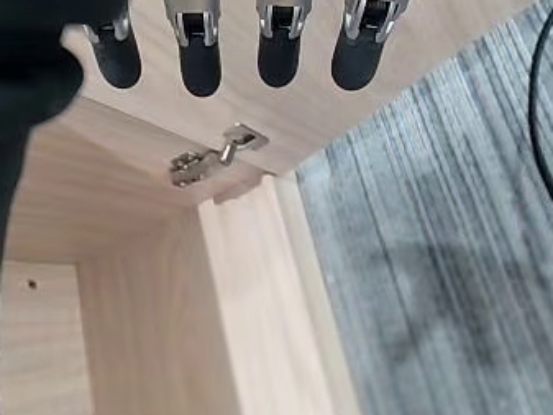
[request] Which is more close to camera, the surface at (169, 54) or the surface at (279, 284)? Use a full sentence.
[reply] Comparing how far the surface at (169, 54) and the surface at (279, 284) are from the camera, the nearer is the surface at (169, 54).
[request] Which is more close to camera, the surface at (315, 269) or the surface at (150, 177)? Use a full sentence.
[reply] Comparing how far the surface at (315, 269) and the surface at (150, 177) are from the camera, the nearer is the surface at (150, 177).
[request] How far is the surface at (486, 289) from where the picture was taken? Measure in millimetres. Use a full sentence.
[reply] Looking through the camera, the surface at (486, 289) is about 556 mm away.
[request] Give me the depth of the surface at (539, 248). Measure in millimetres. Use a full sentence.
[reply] The picture puts the surface at (539, 248) at a depth of 542 mm.
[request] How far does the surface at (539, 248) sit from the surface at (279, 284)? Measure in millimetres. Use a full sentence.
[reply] The surface at (279, 284) and the surface at (539, 248) are 244 mm apart.
